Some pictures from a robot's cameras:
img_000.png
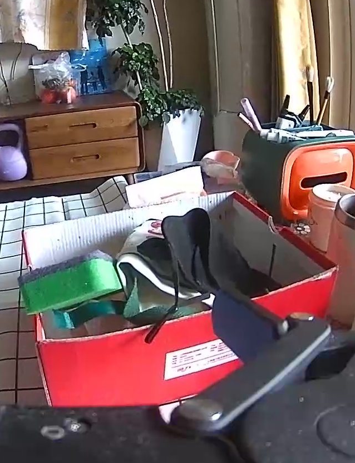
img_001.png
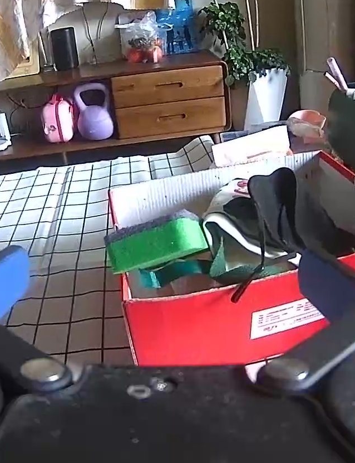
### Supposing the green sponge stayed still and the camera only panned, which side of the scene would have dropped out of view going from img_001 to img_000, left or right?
left

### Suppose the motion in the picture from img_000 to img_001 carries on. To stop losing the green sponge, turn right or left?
right

